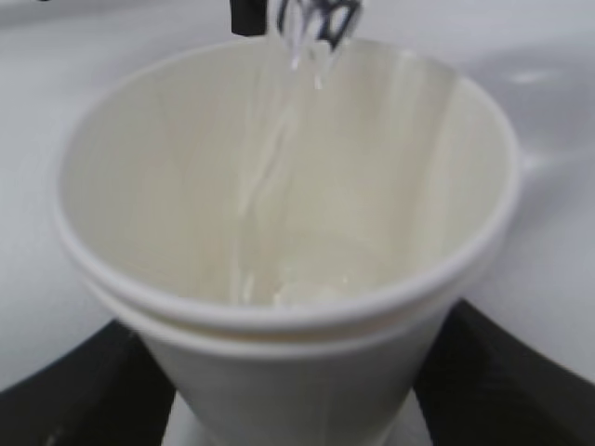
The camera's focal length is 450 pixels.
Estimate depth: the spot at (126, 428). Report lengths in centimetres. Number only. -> 7.9
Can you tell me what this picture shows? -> It's a blurry close-up looking down into a pale cup on a light surface, with dark gripper parts at the bottom and something clear and shiny at the cup's far rim.
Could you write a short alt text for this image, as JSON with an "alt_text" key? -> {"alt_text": "Blurry close-up view into a plain off-white cup with dark gripper fingers on either side below it"}
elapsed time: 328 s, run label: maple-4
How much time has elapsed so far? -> So far, 328 s have elapsed.
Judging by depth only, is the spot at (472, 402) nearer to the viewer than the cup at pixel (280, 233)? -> Yes.
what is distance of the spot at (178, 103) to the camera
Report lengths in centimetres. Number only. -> 10.4
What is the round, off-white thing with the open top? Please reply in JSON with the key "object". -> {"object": "cup"}
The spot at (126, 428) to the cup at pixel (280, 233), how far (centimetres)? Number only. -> 7.0
